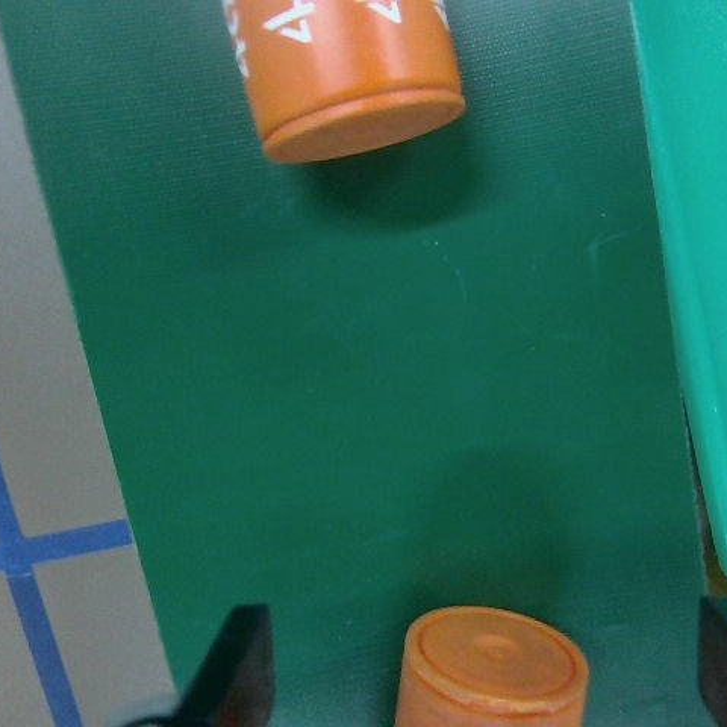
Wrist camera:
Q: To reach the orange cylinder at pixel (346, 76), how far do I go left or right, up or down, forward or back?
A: Left by 0.027 metres, up by 0.114 metres and back by 0.014 metres
